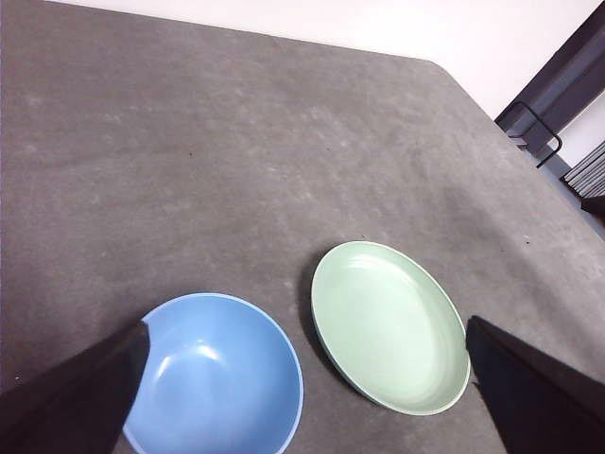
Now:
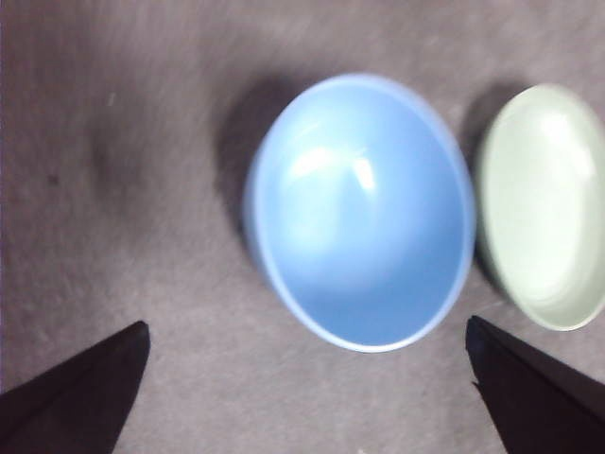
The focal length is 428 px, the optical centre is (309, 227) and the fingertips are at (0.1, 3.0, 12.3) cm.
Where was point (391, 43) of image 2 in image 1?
[223, 258]
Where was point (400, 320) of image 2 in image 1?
[267, 452]
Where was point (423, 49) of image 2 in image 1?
[249, 253]
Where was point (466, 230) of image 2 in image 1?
[299, 369]
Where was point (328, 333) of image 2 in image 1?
out of view
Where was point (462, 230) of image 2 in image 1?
[297, 370]
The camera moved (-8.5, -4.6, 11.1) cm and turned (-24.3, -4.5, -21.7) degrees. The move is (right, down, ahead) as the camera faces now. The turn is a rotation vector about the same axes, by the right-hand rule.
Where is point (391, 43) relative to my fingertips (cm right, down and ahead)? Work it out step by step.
Match in image 1: (223, 258)
Lens distortion: small
Corrected for the turn = (223, 258) rotated by (24.3, 4.5, 21.7) degrees = (282, 44)
Shift in x = 282 - 391 = -109 px
Pixels from centre = 282 - 309 = -27 px
Depth = (focal length * move right - pixels from centre * move ahead) / shift = (428 * (-8.5) - (-27) * 11.1) / (-109) = (-3638 - (-299.7)) / (-109) = -3338.3 / (-109) = 30.6 cm
Right of the camera = (x - centre x) * depth / focal length = (391 - 309) * 30.6 / 428 = 5.9 cm
Down from the camera = (y - centre y) * depth / focal length = (43 - 227) * 30.6 / 428 = -13.2 cm
Offset = (right, down, depth) - fingertips = (5.9, -13.2, 30.6) - (0.1, 3.0, 12.3) = (5.8, -16.2, 18.3) cm
Between the fingers? no
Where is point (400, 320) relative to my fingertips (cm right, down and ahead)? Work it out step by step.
Match in image 1: (267, 452)
Lens distortion: small
Corrected for the turn = (267, 452) rotated by (24.3, 4.5, 21.7) degrees = (264, 234)
Shift in x = 264 - 400 = -136 px
Pixels from centre = 264 - 309 = -45 px
Depth = (focal length * move right - pixels from centre * move ahead) / shift = (428 * (-8.5) - (-45) * 11.1) / (-136) = (-3638 - (-499.5)) / (-136) = -3138.5 / (-136) = 23.1 cm
Right of the camera = (x - centre x) * depth / focal length = (400 - 309) * 23.1 / 428 = 4.9 cm
Down from the camera = (y - centre y) * depth / focal length = (320 - 227) * 23.1 / 428 = 5.0 cm
Offset = (right, down, depth) - fingertips = (4.9, 5.0, 23.1) - (0.1, 3.0, 12.3) = (4.8, 2.0, 10.8) cm
Between the fingers? no
